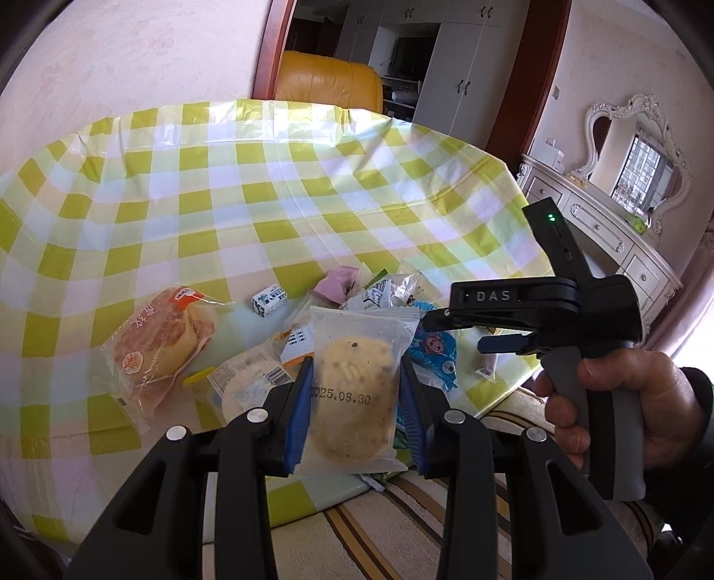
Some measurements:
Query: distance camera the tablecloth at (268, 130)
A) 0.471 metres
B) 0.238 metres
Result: A
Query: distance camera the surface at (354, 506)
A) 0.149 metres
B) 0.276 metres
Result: A
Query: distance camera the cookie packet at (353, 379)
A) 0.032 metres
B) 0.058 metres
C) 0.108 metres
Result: C
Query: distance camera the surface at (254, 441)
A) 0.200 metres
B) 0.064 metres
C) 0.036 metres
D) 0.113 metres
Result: B
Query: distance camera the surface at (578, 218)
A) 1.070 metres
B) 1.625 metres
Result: A
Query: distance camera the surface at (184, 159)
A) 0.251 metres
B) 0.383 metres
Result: B
